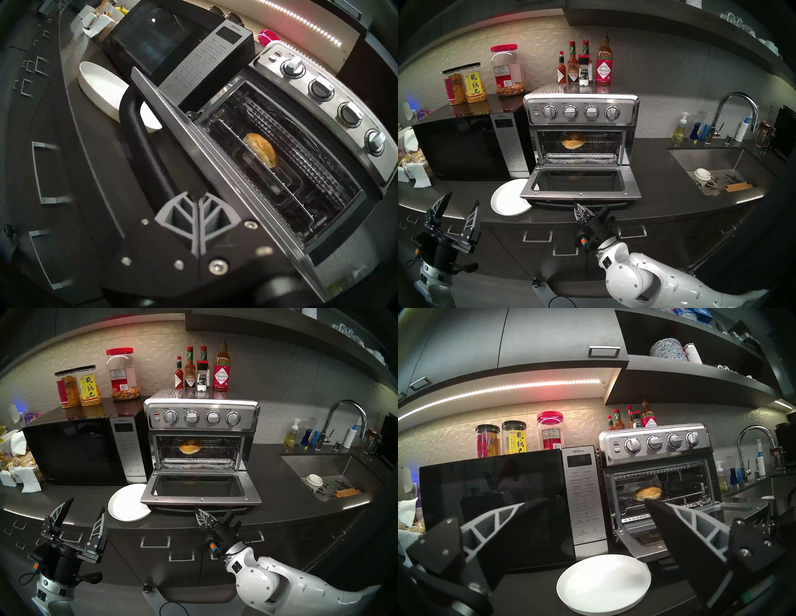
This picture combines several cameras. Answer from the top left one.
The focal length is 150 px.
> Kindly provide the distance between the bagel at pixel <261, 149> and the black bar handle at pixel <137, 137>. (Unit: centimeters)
26.1 centimeters
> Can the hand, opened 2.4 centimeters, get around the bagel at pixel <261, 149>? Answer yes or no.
No
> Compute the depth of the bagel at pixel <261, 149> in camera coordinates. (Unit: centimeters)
32.3 centimeters
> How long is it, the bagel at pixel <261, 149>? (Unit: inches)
3.8 inches
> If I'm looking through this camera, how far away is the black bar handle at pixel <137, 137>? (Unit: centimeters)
16.7 centimeters
